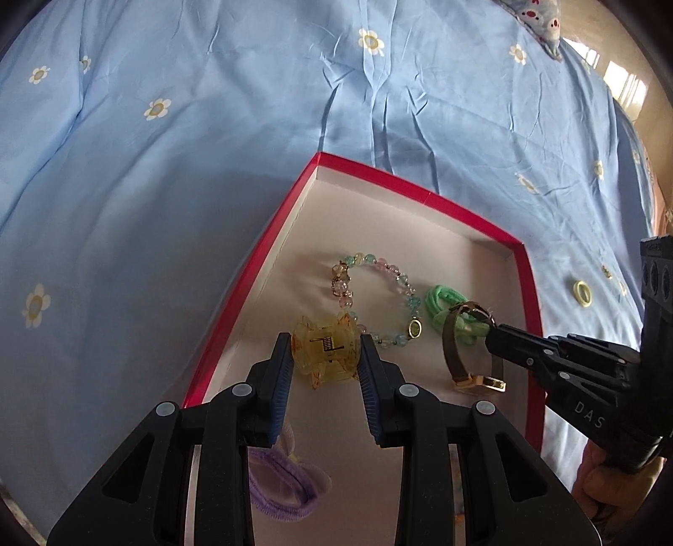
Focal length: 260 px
Does pixel (499,287) appear closer to the camera than the red box at (252,269) in this picture?
[1] No
[2] Yes
-> 1
I wonder if the yellow hair clip at (326,352) is further away from the camera than the watch at (471,353).
[1] No
[2] Yes
-> 1
Is the distance from the camera to pixel (522,305) greater than the distance to pixel (488,397)?
[1] Yes
[2] No
-> 1
Taking depth into account, what's the distance between the watch at (471,353) and the red box at (252,269)?
[1] 15.3 cm
[2] 9.8 cm
[3] 24.0 cm
-> 1
